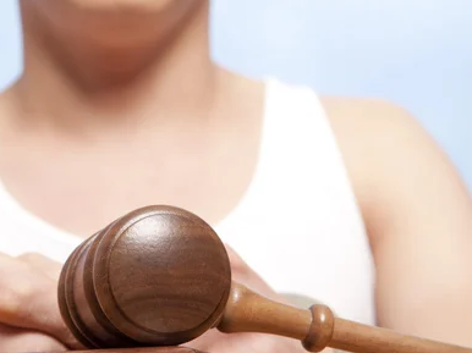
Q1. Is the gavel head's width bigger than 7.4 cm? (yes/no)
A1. No

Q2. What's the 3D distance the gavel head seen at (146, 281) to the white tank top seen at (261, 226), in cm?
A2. Approximately 40.0 cm

